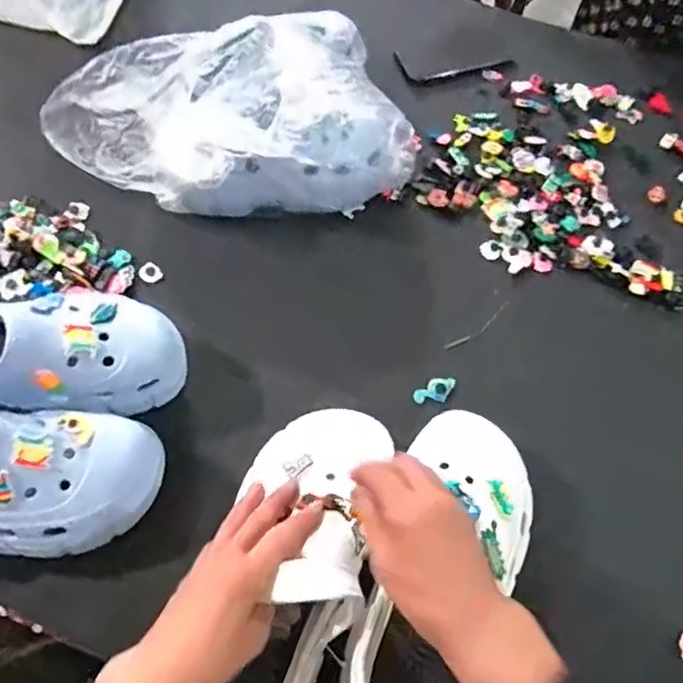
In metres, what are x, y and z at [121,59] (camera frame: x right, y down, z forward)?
(-0.269, -0.345, 0.725)

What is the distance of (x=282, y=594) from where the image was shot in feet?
1.286

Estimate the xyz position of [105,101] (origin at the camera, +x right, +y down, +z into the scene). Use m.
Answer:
(-0.298, -0.303, 0.749)

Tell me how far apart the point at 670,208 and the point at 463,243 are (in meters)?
0.268

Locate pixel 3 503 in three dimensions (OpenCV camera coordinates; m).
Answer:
(-0.262, 0.126, 0.461)

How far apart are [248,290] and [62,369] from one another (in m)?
0.307

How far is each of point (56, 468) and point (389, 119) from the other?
469 millimetres

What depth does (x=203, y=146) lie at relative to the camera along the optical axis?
633 millimetres

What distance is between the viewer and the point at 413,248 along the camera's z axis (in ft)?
2.270

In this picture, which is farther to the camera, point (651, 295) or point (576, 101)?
point (576, 101)

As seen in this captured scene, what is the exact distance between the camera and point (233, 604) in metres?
0.372

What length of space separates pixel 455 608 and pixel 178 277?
1.890 ft

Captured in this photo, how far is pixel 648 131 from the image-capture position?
789 millimetres

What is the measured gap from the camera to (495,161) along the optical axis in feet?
2.463

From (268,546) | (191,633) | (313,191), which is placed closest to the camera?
(191,633)

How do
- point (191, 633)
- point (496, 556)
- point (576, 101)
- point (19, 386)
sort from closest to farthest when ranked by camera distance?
point (191, 633)
point (496, 556)
point (19, 386)
point (576, 101)

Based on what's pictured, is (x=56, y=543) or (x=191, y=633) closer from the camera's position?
(x=191, y=633)

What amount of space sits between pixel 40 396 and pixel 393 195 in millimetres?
445

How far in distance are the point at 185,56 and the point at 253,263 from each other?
255mm

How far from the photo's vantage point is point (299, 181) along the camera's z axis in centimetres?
65.1

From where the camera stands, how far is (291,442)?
19.91 inches

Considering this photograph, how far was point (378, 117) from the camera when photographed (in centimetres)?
63.3

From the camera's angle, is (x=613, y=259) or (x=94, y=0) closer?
(x=613, y=259)
